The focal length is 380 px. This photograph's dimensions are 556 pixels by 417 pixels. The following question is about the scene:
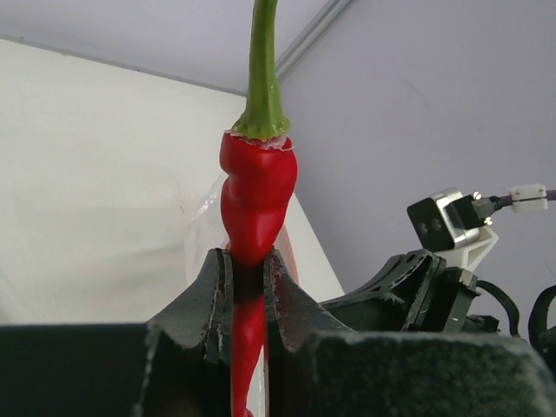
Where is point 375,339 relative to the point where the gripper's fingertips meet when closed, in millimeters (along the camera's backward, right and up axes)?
(115, 19, 10)

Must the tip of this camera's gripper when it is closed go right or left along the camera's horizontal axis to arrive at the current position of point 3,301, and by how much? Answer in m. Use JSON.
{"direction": "left", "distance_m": 0.254}

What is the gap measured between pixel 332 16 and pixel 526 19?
320 millimetres

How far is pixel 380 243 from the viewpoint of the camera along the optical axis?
0.708 meters

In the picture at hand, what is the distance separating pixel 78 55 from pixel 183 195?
284 millimetres

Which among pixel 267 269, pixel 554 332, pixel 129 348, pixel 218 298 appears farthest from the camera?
pixel 554 332

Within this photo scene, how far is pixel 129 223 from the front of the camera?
480 mm

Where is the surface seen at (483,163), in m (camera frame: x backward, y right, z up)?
(-0.599, 0.318, 0.069)

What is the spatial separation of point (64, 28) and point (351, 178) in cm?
54.0

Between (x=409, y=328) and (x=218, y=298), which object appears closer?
(x=218, y=298)

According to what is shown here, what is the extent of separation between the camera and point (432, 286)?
24.9cm

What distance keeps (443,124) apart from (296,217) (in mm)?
301

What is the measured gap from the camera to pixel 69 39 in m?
0.555

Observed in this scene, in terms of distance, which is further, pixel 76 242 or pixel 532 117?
pixel 532 117

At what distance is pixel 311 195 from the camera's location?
79.2cm

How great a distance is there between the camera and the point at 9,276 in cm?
35.6

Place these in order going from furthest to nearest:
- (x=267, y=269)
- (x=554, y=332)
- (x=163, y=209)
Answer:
(x=163, y=209) → (x=554, y=332) → (x=267, y=269)

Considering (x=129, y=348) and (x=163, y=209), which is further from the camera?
(x=163, y=209)

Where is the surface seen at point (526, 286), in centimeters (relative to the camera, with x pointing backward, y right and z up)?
(-57.9, 37.1, -11.7)

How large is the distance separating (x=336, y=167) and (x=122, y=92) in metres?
0.414

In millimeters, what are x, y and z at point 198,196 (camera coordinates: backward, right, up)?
(-590, -126, 17)

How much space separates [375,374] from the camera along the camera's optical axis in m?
0.031

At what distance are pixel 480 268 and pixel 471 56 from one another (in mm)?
336

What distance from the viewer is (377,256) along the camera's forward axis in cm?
70.9

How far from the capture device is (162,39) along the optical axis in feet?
2.070

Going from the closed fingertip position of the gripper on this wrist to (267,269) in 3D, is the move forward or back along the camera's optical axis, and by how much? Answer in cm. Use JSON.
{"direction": "back", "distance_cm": 3.4}

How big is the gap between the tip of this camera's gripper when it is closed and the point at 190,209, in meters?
0.435
